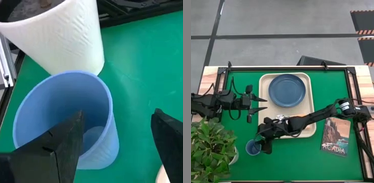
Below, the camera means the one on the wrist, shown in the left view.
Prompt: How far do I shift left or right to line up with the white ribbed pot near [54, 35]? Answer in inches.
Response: Left: 2.6in

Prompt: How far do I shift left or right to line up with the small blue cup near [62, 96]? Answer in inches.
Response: Left: 2.1in

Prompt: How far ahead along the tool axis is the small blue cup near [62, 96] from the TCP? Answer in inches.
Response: Roughly 2.1in

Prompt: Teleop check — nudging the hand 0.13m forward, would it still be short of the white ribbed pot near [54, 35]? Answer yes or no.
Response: No

